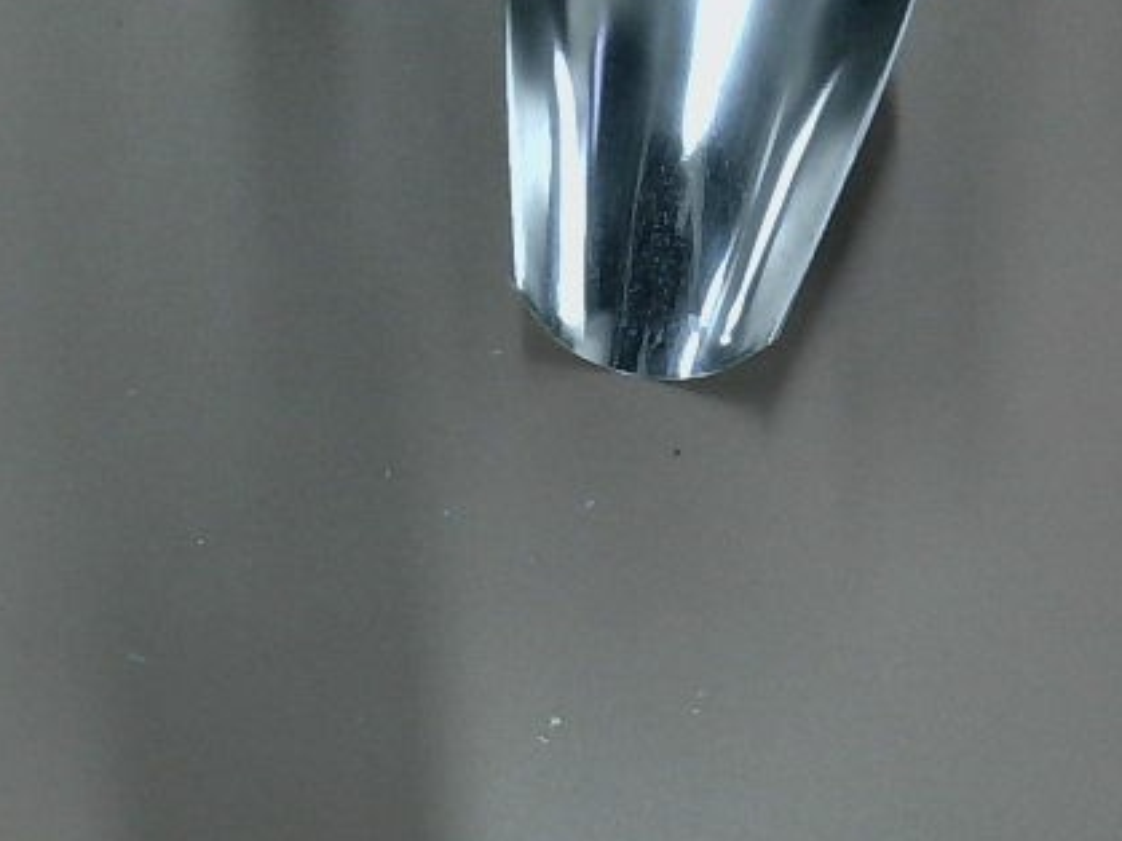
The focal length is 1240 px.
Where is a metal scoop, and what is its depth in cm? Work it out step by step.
Pixel: (689, 103)
Edge pixels: (512, 174), (847, 174)
Apparent size = 847 - 512 = 335 px
Real size ≈ 8.4 cm
Depth = focal length × real size / apparent size = 1240 × 8.4 / 335 = 31.1 cm
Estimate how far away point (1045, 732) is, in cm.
33.9
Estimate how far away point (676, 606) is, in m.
0.34
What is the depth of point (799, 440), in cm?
33.4
